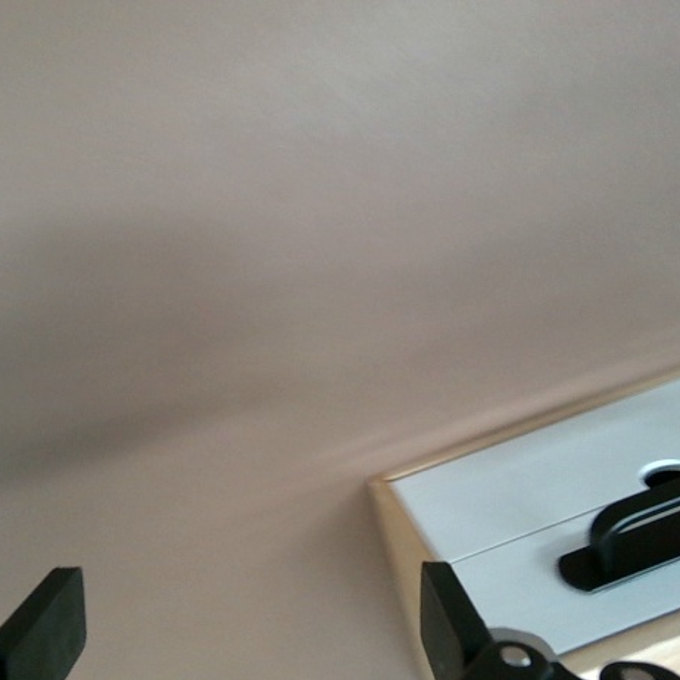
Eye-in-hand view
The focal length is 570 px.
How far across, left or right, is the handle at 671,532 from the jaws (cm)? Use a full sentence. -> The left/right displacement of the handle at 671,532 relative to the tool tip is 21.8 cm to the right.
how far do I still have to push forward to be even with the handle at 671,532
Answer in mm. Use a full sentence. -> In the pointing direction, the distance still to close between the jaws and the handle at 671,532 is 142 mm.
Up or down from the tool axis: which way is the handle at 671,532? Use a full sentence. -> For pointing at the handle at 671,532, the required vertical shift in the end effector's frame is down.
